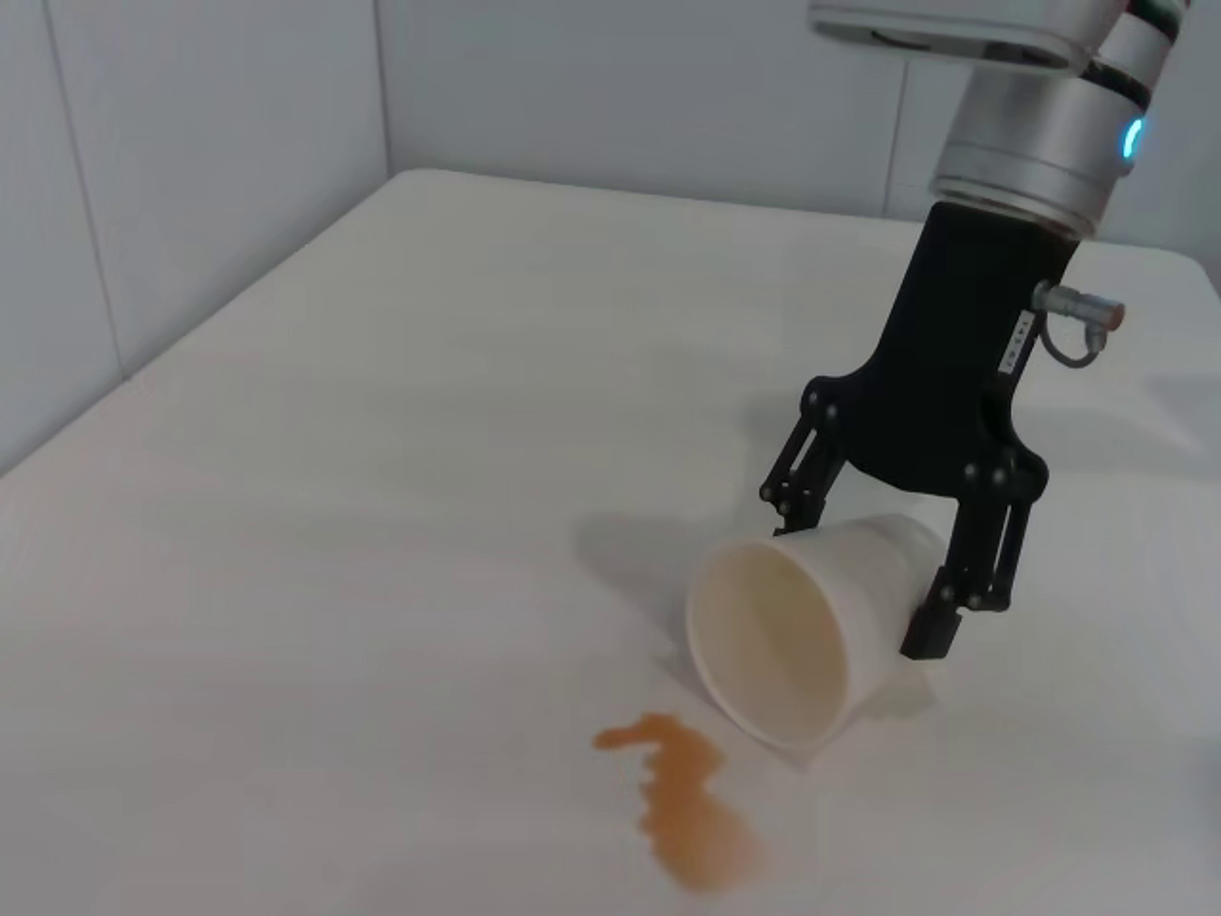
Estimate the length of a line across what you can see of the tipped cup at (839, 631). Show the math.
Real span ≈ 6.6 cm
Opposite edges: (751, 538), (888, 682)
Span in the image = √((888 - 751)² + (682 - 538)²) = 199 px
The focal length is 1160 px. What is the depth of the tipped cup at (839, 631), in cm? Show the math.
Distance from the camera = focal length · real span / span in the image = 1160 · 6.6 / 199 = 38.5 cm
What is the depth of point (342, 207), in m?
0.855
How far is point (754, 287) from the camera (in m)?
0.753
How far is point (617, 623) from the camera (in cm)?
45.6
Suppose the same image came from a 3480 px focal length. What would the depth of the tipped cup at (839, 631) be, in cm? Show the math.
Distance from the camera = focal length · real span / span in the image = 3480 · 6.6 / 199 = 115.4 cm
